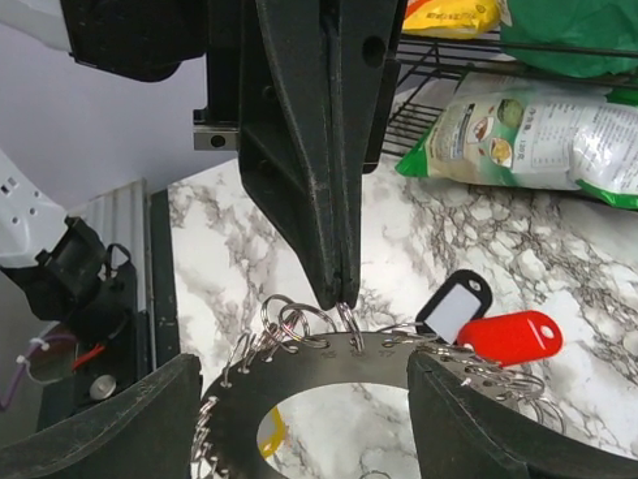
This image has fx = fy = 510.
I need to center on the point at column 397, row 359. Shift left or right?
Right.

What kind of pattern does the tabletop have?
It has a white marble pattern with grey and brownish veins.

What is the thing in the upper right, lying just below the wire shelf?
It is a plastic package with green edges and a printed label.

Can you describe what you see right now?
A black gripper is holding a small metal ring above a dark curved holder lined with rings, on a marbled surface with red and black tags and some packaged goods on a wire rack nearby.

